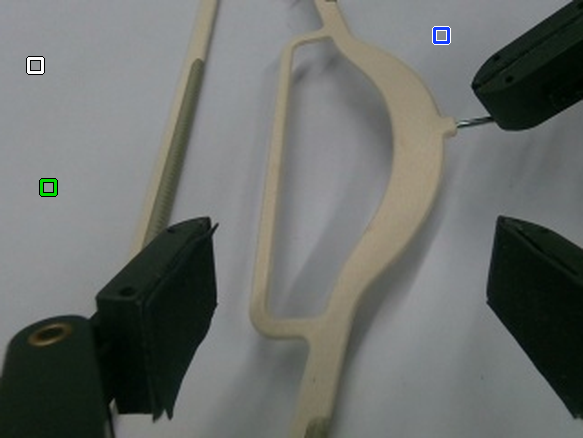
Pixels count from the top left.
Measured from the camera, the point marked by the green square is 18cm away.
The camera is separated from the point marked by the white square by 23cm.
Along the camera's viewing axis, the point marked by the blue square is 23cm out.
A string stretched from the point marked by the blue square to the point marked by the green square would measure 22cm.
